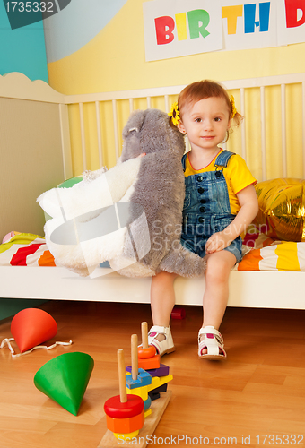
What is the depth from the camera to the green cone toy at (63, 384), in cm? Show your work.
Opposite edges: (87, 354), (67, 411)
Real span across the view: about 11.7 cm
Span in pixels = sqrt((87 - 67)^2 + (411 - 354)^2) = 60 px
Focal length: about 440 px
Depth = focal length * real span / span in pixels = 440 * 11.7 / 60 = 85.8 cm
